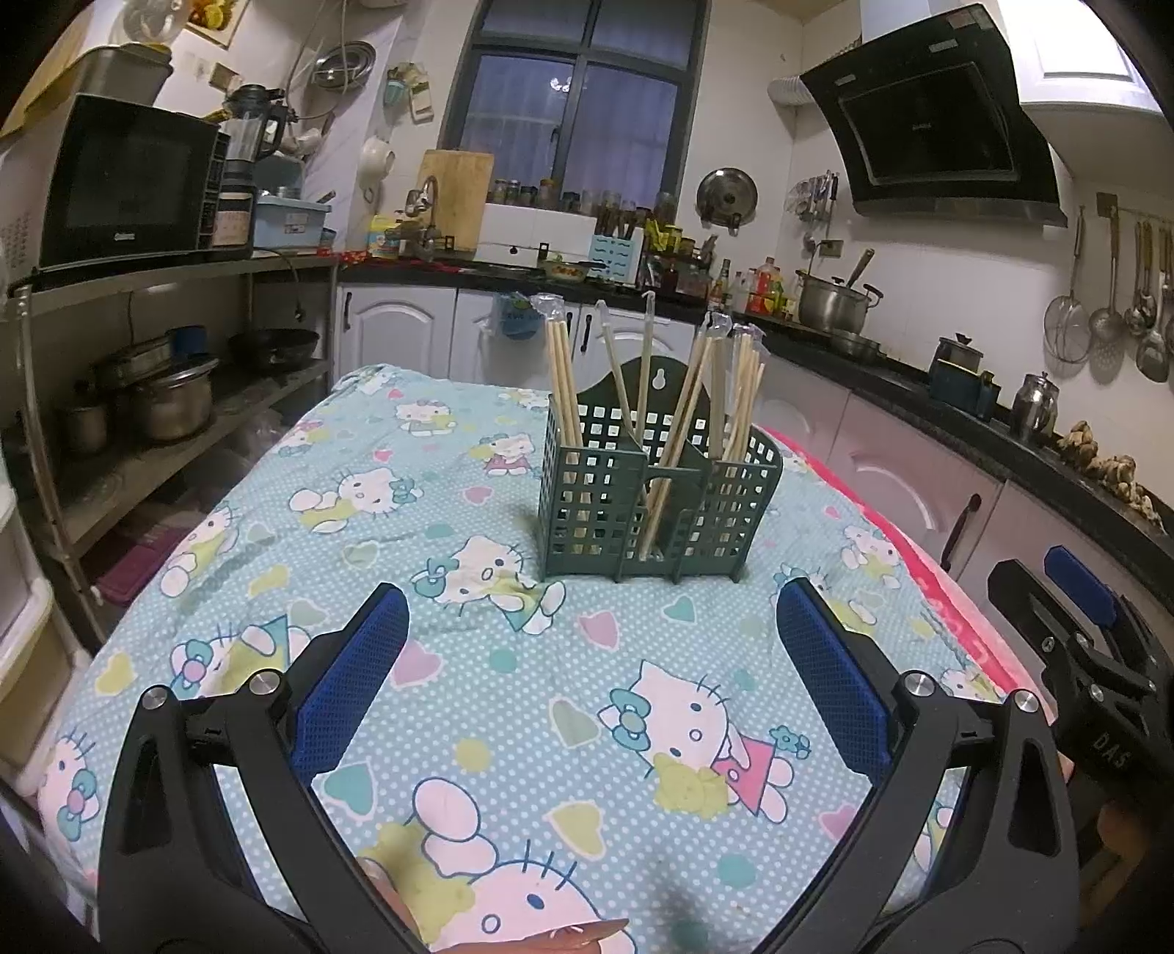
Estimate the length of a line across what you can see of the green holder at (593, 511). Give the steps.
Actual span ≈ 17.5 cm
Edge pixels: (656, 575), (665, 358)
Span in pixels = √((665 − 656)² + (575 − 358)²) = 217 px
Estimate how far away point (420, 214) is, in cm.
151.1
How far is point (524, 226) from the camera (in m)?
1.774
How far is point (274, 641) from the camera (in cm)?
20.9
